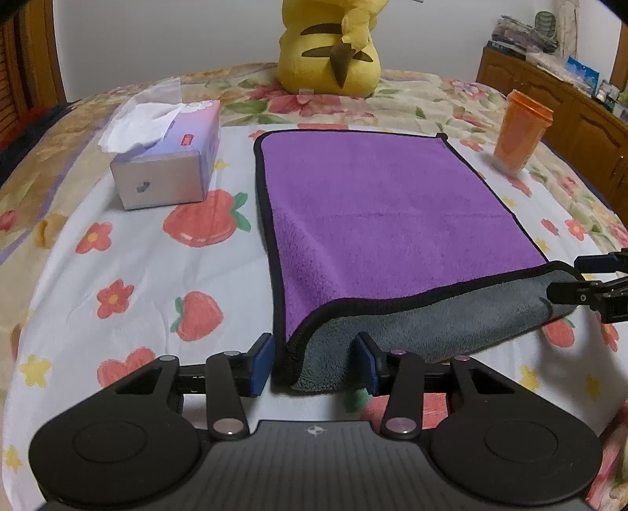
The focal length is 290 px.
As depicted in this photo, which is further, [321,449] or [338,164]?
[338,164]

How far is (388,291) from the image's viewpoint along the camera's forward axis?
20.7cm

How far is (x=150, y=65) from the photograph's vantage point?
1.075m

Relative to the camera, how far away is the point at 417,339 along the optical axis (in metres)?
0.164

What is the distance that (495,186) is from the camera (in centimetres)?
34.9

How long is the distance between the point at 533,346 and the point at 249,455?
0.774 feet

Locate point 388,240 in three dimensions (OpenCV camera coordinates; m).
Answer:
(0.060, -0.026, 0.242)

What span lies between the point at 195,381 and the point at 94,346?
0.131 metres

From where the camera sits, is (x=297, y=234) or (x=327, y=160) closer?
(x=297, y=234)

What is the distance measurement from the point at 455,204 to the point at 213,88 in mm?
638

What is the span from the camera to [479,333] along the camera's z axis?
0.175 meters

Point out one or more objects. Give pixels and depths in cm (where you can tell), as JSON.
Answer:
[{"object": "plush toy", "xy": [329, 47], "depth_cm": 46.6}, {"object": "cabinet", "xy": [550, 79]}]

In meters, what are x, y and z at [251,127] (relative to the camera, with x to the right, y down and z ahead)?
(-0.095, -0.208, 0.379)

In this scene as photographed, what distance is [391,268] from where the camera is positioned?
0.222 m

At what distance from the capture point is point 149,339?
16.6 centimetres

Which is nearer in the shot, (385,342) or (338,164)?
(385,342)

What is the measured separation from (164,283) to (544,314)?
0.311 meters

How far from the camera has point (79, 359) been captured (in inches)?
5.71
